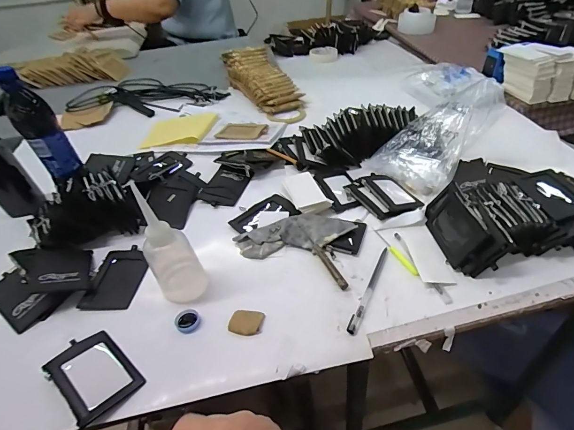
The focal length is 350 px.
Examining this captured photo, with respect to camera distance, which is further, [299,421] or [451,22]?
[451,22]

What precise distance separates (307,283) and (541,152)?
59.2 cm

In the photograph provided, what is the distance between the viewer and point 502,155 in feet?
2.288

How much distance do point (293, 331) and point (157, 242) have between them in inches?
8.16

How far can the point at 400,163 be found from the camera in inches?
25.87

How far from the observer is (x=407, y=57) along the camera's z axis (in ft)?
4.005

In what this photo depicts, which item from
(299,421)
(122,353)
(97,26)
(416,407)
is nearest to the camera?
(122,353)

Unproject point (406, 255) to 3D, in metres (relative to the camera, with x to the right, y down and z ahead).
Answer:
(0.185, 0.062, 0.515)

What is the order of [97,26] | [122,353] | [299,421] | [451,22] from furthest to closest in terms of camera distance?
1. [97,26]
2. [451,22]
3. [299,421]
4. [122,353]

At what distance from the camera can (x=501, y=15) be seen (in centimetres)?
141.9

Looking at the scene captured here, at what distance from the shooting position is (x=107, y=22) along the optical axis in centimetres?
162.7

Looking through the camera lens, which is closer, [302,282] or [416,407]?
[302,282]

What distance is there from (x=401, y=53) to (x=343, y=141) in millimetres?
765

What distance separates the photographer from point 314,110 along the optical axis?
3.109 ft

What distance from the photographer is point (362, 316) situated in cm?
44.6

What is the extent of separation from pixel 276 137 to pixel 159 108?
41.3 centimetres

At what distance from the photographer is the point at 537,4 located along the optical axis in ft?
4.381

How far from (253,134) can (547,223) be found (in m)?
0.613

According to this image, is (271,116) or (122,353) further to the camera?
(271,116)

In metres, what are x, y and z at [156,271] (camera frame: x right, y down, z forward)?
(-0.184, 0.083, 0.515)

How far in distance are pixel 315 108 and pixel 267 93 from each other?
0.431 ft

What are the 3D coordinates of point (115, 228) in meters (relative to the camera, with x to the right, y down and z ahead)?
(-0.285, 0.024, 0.618)

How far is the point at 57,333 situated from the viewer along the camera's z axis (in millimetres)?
509
